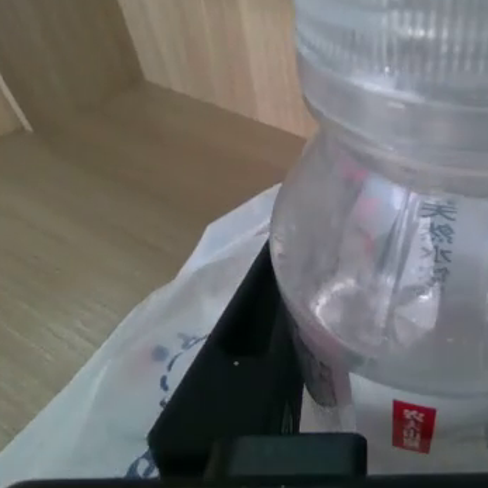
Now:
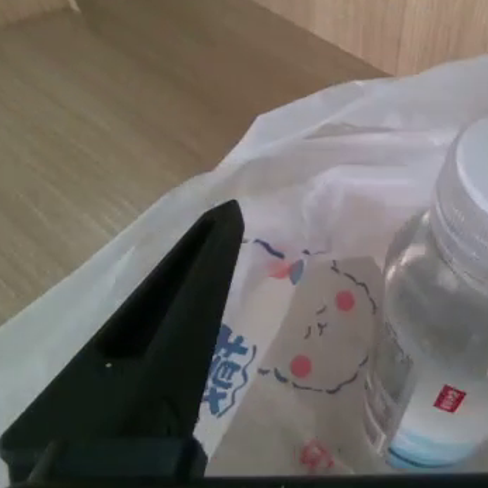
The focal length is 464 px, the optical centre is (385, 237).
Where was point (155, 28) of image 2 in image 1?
[108, 137]
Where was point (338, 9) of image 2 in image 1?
[277, 98]
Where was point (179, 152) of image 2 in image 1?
[144, 250]
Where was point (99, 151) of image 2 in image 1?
[66, 260]
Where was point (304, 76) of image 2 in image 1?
[254, 162]
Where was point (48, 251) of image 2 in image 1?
[24, 365]
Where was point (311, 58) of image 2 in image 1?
[259, 145]
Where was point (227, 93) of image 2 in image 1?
[184, 188]
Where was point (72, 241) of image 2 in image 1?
[47, 351]
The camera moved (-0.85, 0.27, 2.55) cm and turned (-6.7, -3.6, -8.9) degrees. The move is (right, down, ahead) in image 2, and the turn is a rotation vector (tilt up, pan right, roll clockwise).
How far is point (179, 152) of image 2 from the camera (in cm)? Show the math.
Same point in image 1: (144, 250)
Lens distortion: small
With the camera's turn undone = (144, 250) rotated by (6.7, 3.6, 8.9) degrees = (183, 162)
Disparity in y = 162 − 152 = 10 px
Pixels from centre = 162 − 237 = -75 px
Depth = (focal length × move down − pixels from centre × move ahead) ÷ disparity = (464 × 0.27 − (-75) × 2.55) ÷ 10 = (125.28 − (-191.25)) ÷ 10 = 316.53 ÷ 10 = 31.7 cm
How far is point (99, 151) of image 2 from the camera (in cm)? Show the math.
Same point in image 1: (66, 260)
Lens distortion: small
With the camera's turn undone = (66, 260) rotated by (6.7, 3.6, 8.9) degrees = (109, 160)
Disparity in x = 109 − 99 = 10 px
Pixels from centre = 109 − 385 = -276 px
Depth = (focal length × move right − pixels from centre × move ahead) ÷ disparity = (464 × (-0.85) − (-276) × 2.55) ÷ 10 = (-394.4 − (-703.8)) ÷ 10 = 309.4 ÷ 10 = 30.9 cm
